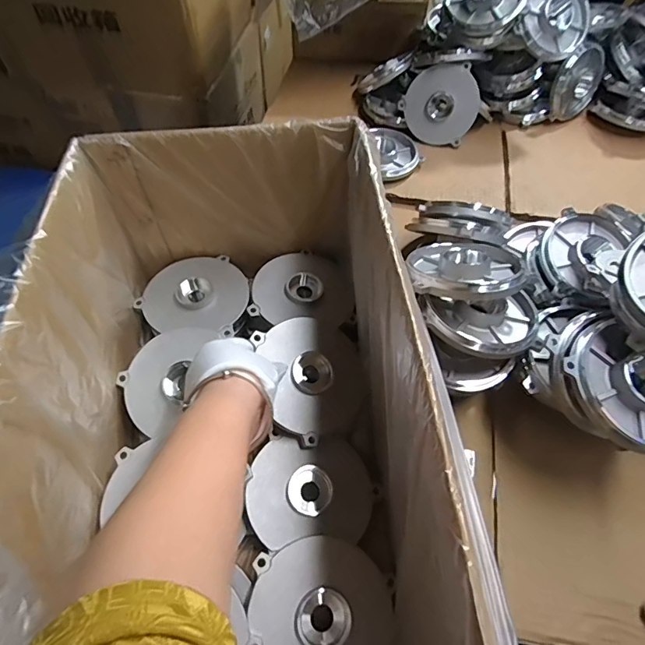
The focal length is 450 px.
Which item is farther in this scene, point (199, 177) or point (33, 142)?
point (33, 142)

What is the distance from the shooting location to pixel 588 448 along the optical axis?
45.7 centimetres

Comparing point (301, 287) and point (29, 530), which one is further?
point (301, 287)

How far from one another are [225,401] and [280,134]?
0.828 ft

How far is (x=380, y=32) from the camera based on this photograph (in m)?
0.837

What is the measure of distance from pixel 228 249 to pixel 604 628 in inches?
20.07

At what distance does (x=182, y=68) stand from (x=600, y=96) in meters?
0.962

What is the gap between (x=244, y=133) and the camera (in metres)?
0.400

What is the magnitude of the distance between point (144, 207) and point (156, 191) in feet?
0.090

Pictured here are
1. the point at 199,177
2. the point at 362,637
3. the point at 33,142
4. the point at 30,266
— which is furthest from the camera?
the point at 33,142

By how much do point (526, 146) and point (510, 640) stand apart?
2.429ft

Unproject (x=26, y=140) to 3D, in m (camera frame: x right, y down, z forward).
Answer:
(-0.992, -0.610, 1.497)

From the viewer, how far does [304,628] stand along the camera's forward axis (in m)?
0.338

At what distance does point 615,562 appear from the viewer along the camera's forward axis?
1.330ft

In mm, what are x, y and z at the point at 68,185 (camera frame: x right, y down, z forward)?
(-206, -111, 362)

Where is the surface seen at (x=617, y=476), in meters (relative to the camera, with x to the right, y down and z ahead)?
(0.292, 0.153, 0.442)

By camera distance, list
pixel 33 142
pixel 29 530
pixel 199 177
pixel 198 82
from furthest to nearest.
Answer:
pixel 33 142
pixel 198 82
pixel 199 177
pixel 29 530

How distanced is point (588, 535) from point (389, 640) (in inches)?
8.50

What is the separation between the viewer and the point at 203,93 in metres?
1.208

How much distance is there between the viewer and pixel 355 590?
1.158ft

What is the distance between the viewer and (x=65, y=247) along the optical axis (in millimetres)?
352

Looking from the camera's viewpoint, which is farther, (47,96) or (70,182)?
(47,96)

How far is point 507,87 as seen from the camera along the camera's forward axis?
0.753 meters
